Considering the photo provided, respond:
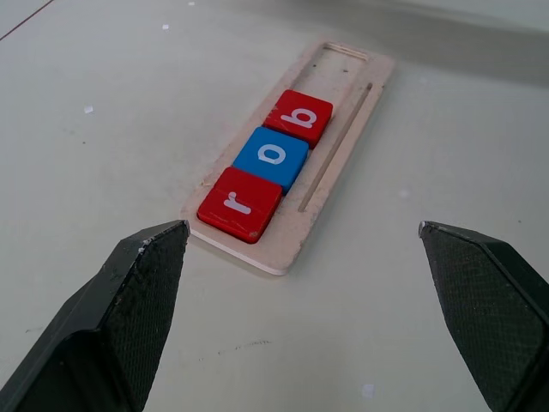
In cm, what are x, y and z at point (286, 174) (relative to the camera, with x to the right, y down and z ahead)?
(0.6, -1.6, 17.0)

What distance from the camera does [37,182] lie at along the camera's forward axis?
0.174 metres

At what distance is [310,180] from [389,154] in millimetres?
52

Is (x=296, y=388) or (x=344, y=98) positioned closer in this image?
(x=296, y=388)

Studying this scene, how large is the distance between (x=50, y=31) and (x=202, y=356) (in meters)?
0.251

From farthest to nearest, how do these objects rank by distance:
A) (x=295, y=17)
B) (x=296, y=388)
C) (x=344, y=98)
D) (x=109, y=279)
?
(x=295, y=17) > (x=344, y=98) > (x=296, y=388) > (x=109, y=279)

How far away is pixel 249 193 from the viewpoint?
6.42 inches

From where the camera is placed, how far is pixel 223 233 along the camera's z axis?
0.158 metres

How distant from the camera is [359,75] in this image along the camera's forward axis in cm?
21.8

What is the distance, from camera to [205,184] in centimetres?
17.2

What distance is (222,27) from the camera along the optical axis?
0.811 ft

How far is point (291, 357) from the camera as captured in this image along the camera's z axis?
0.441ft

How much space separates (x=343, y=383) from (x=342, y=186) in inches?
3.66

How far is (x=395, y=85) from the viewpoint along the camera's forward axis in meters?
0.219

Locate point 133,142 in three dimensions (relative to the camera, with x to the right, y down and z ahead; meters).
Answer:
(-0.080, -0.037, 0.191)

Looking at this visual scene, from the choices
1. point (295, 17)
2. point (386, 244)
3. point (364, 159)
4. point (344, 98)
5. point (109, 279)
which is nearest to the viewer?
point (109, 279)

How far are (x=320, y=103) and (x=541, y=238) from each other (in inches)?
5.23

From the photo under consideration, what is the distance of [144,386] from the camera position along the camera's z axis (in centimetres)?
7.1

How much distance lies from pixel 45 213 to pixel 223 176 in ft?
0.295

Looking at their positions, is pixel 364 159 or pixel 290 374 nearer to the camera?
pixel 290 374

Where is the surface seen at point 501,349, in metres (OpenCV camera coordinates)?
(0.046, 0.029, 0.067)

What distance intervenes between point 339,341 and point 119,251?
0.099 metres

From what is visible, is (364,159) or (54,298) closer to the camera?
(54,298)
